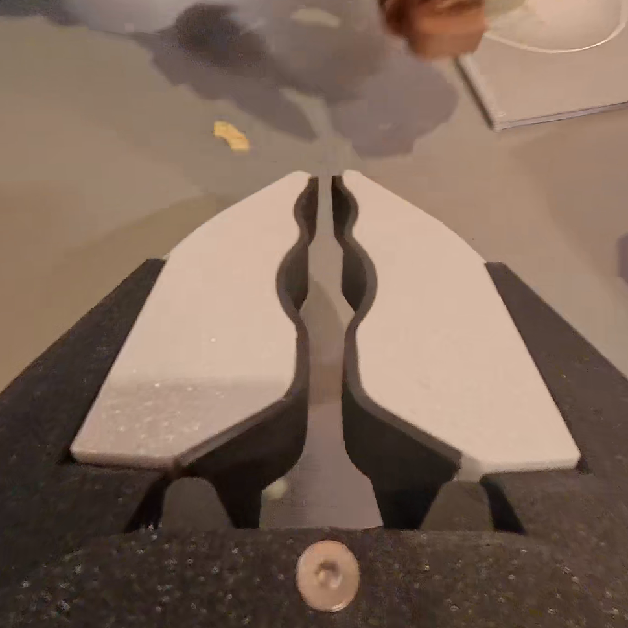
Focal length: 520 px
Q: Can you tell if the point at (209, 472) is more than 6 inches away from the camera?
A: no
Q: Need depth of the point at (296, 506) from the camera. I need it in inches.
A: 7.3 inches
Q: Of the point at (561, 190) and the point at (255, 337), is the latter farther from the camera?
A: no
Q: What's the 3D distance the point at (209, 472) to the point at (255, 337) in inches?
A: 0.8 inches
